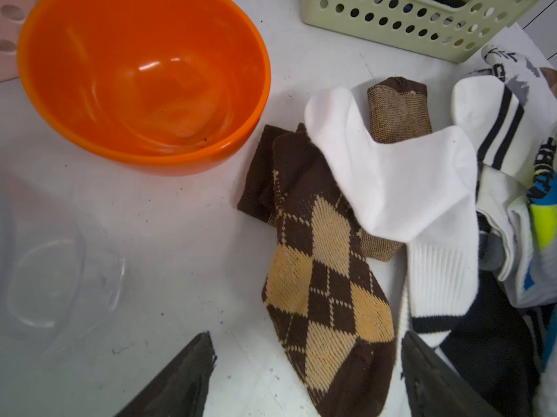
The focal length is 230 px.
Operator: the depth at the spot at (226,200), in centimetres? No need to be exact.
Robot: 16
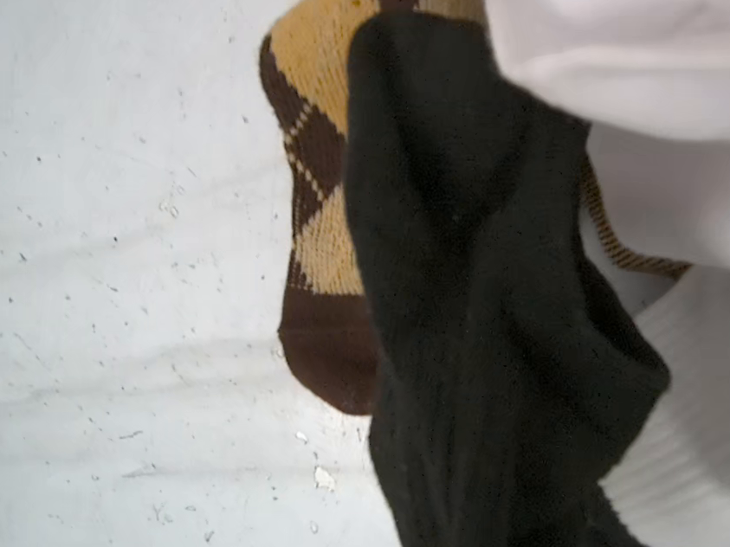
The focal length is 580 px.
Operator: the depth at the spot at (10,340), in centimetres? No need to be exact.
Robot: 28
